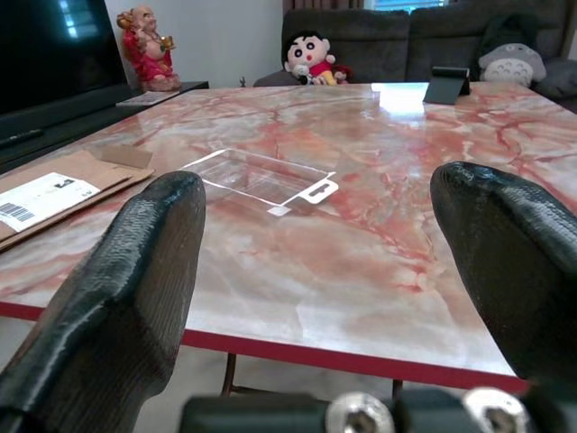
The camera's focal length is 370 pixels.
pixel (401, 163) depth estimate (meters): 0.497
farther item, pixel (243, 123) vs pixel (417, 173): pixel (243, 123)
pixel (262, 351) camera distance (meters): 0.243
